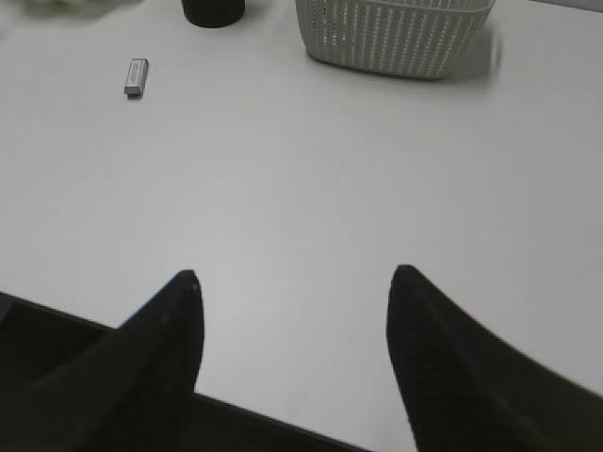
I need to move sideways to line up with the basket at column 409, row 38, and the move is 12 cm to the right.
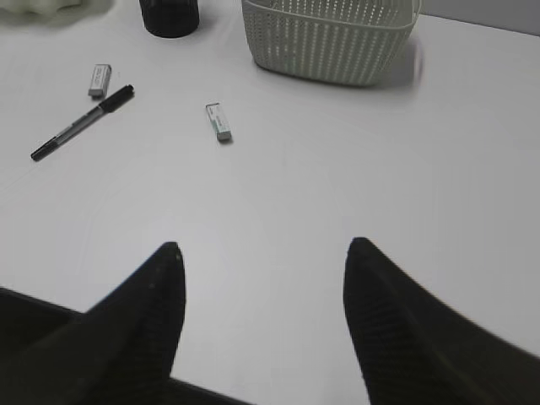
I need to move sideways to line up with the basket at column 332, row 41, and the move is 8 cm to the right.
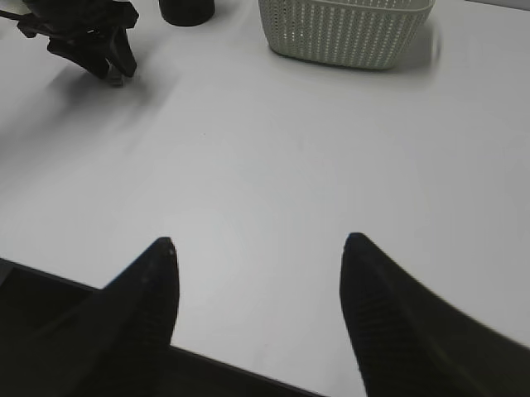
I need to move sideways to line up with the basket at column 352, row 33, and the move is 11 cm to the right.
